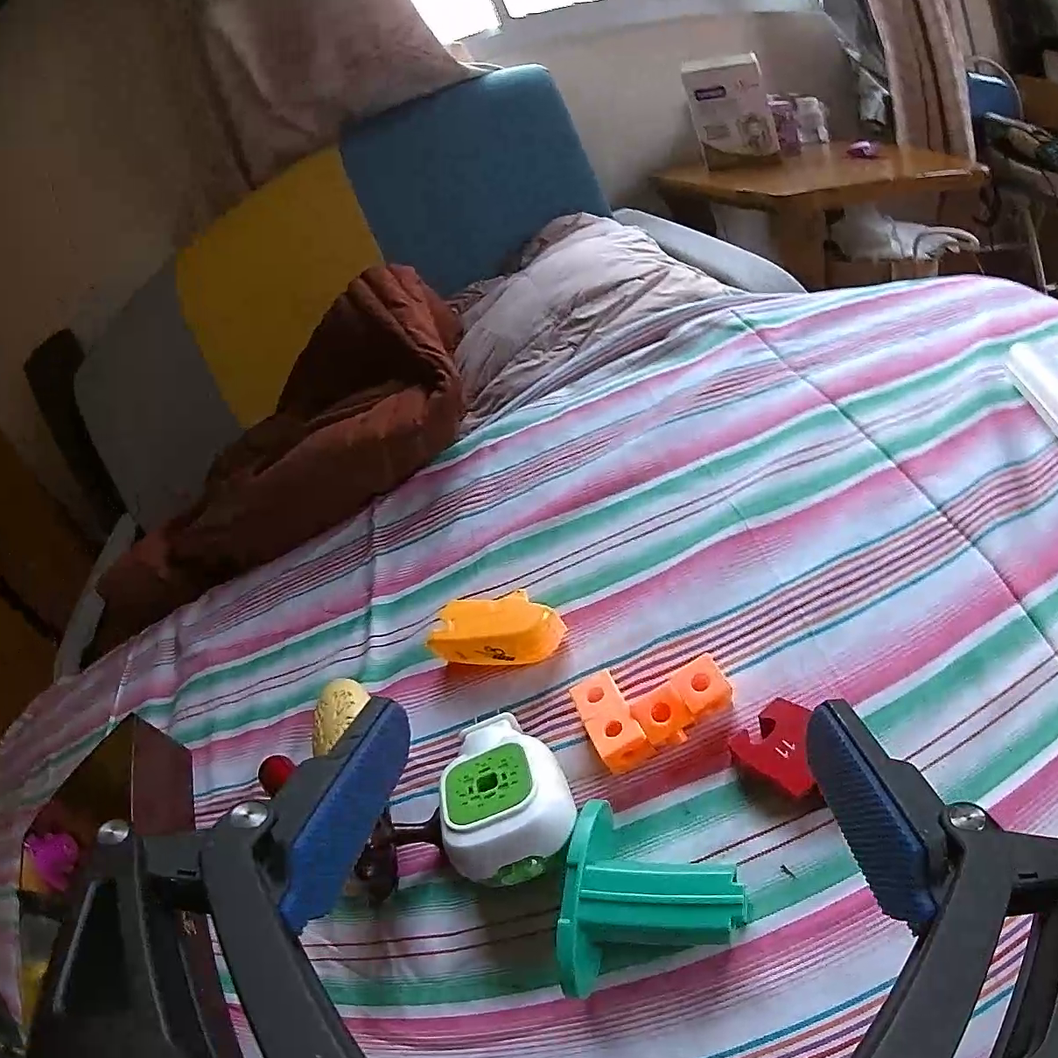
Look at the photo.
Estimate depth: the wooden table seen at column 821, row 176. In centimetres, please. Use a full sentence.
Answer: From where the picture was taken, the wooden table seen at column 821, row 176 is about 67.3 centimetres away.
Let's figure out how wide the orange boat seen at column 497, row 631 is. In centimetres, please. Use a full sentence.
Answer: The span of the orange boat seen at column 497, row 631 from edge to edge is 3.5 centimetres.
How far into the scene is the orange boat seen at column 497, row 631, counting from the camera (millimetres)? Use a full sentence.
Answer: Looking through the camera, the orange boat seen at column 497, row 631 is about 253 millimetres away.
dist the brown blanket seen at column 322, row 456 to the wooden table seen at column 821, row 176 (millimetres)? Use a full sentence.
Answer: As the crow flies, the brown blanket seen at column 322, row 456 to the wooden table seen at column 821, row 176 is 843 millimetres.
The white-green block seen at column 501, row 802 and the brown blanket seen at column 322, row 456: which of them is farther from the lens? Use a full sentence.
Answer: In terms of distance to the camera, between the white-green block seen at column 501, row 802 and the brown blanket seen at column 322, row 456 the larger belongs to the brown blanket.
